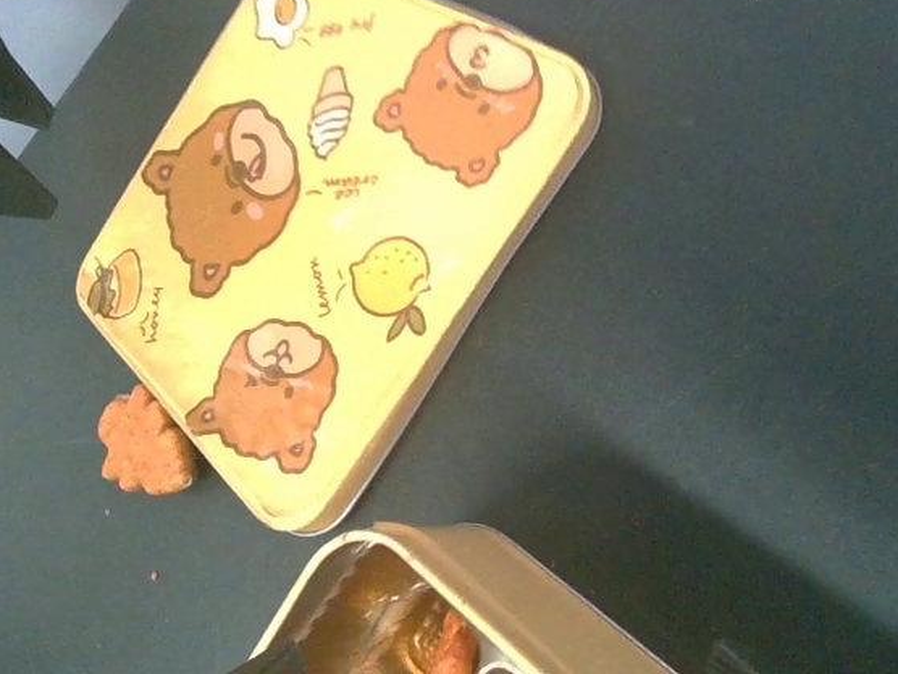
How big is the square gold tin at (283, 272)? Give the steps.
True span ≈ 18.6 cm
Edge pixels: (183, 427), (456, 7)
Span in pixels = √((456 − 183)² + (427 − 7)²) = 501 px
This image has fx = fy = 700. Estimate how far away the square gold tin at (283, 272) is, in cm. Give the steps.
Depth = focal length × true span / span in pixels = 700 × 18.6 / 501 = 26.0 cm
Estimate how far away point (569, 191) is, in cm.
23.0
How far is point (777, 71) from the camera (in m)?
0.212
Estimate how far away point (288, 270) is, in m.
0.263
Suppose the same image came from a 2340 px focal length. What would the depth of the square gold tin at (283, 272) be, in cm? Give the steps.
Depth = focal length × true span / span in pixels = 2340 × 18.6 / 501 = 86.9 cm
